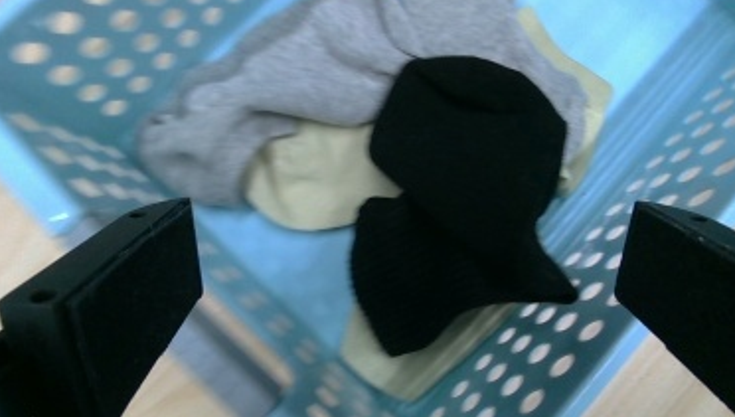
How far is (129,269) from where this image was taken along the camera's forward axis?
0.07 metres

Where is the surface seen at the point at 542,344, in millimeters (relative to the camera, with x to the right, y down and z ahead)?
(65, 50, 155)

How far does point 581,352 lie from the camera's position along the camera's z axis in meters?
0.13

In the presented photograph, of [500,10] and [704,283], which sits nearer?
[704,283]

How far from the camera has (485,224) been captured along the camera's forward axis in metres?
0.15

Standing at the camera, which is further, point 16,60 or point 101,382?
point 16,60

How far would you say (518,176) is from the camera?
0.15 meters

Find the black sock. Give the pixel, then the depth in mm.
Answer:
[465, 192], 156 mm

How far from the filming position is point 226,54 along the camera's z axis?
21.4cm

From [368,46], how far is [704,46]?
179mm

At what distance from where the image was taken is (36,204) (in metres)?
0.13

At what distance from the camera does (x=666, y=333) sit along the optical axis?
0.08m

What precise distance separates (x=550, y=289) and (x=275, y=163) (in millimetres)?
131

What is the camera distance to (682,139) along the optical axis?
0.19 m

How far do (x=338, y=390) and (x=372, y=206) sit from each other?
0.07 m

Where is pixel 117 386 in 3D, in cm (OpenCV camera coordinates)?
(-3.9, 2.8, 6.7)

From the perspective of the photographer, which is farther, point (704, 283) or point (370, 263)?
point (370, 263)

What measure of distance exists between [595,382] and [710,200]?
0.242 ft
